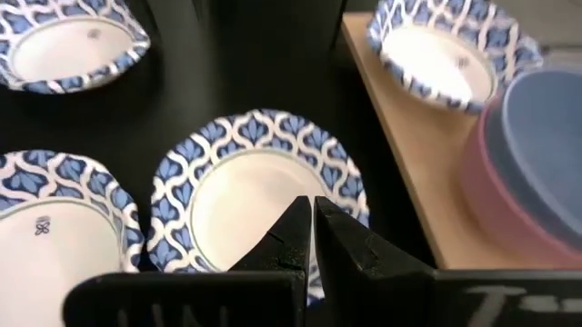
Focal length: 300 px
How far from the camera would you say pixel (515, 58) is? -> approximately 12.5 inches
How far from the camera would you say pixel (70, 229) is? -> approximately 10.1 inches
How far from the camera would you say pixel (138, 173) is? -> approximately 11.5 inches
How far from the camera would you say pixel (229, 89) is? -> approximately 14.1 inches
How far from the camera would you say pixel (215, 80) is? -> approximately 14.3 inches
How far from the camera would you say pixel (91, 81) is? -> approximately 11.5 inches
